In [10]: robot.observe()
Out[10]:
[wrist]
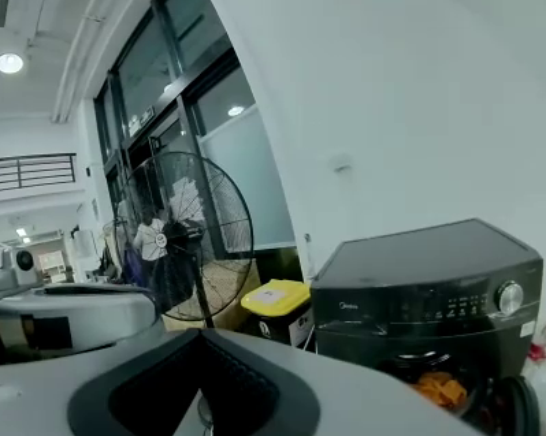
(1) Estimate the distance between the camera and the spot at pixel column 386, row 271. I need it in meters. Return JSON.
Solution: {"answer_m": 0.543}
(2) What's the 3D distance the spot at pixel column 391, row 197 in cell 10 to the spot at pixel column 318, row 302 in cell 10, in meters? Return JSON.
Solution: {"answer_m": 0.795}
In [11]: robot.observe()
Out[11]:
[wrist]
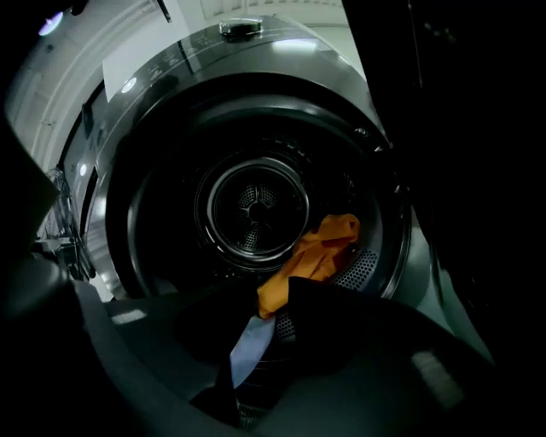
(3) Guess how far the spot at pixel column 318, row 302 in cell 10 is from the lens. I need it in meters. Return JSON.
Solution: {"answer_m": 0.556}
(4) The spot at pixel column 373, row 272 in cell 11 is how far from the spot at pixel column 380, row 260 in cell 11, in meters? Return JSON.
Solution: {"answer_m": 0.025}
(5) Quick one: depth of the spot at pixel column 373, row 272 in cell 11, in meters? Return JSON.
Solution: {"answer_m": 0.175}
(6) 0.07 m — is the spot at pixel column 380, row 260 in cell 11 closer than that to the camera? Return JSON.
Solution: {"answer": false}
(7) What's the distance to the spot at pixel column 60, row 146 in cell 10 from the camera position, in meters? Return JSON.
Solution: {"answer_m": 2.875}
